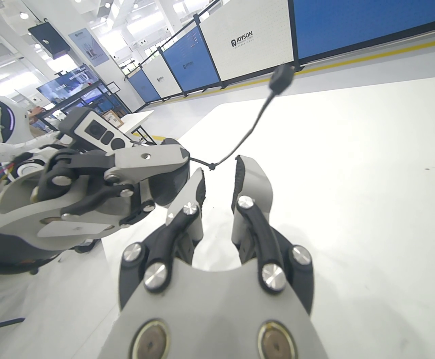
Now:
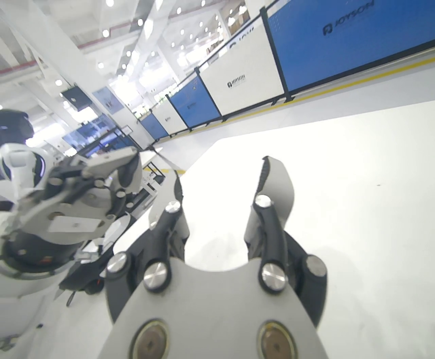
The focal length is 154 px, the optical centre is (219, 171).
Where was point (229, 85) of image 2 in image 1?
[233, 44]
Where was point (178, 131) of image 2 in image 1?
[172, 94]
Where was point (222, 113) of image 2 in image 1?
[222, 78]
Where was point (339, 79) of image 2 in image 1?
[355, 51]
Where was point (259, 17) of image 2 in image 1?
out of view
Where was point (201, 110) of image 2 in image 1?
[198, 72]
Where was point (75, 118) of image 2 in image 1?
[51, 66]
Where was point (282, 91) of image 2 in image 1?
[291, 59]
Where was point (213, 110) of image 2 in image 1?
[212, 74]
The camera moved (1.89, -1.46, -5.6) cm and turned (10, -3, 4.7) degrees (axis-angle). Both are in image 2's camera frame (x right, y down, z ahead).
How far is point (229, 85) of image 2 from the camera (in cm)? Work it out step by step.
Same point in image 1: (233, 44)
Lens distortion: small
Without the rotation = (233, 44) rotated by (-10, 3, -4.7) degrees = (231, 83)
Shift in x = 231 - 229 = 2 px, too small to triangulate
Depth ≈ 243.8 cm
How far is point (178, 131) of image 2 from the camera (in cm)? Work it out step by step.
Same point in image 1: (172, 94)
Lens distortion: small
Without the rotation = (172, 94) rotated by (-10, 3, -4.7) degrees = (179, 129)
Shift in y = 129 - 131 = -2 px, too small to triangulate
Depth ≈ 385.1 cm
